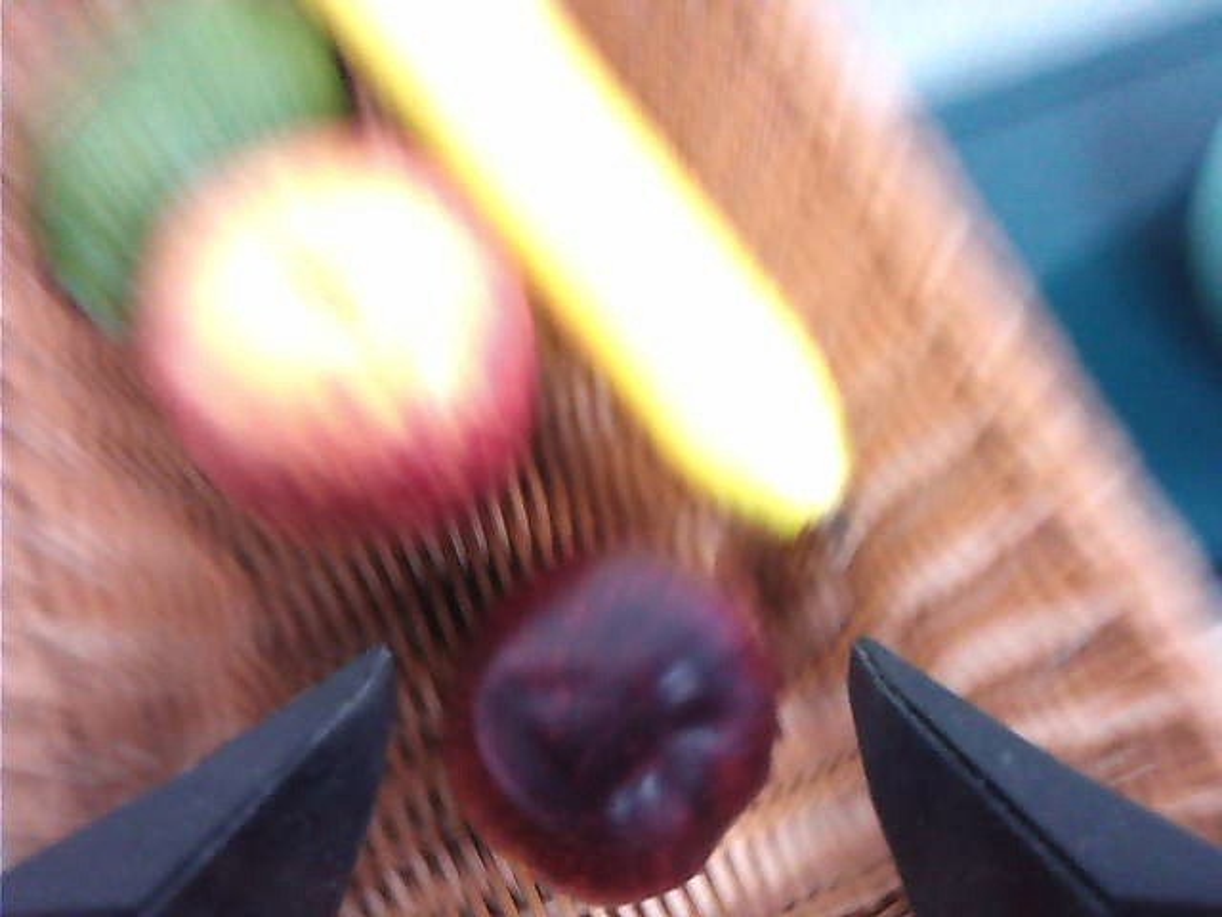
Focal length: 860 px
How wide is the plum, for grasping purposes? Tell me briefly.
A grasp on the plum requires a jaw opening of about 52 millimetres.
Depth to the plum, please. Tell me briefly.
The depth of the plum is 136 millimetres.
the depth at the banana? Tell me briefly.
The banana is at a depth of 187 millimetres.
